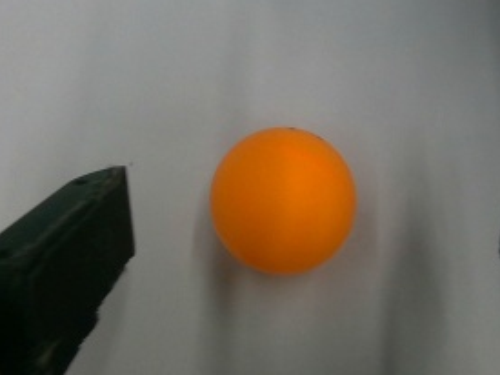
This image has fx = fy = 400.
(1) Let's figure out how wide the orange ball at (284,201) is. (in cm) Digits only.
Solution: 3.9
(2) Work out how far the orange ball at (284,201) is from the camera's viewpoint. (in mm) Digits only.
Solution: 96
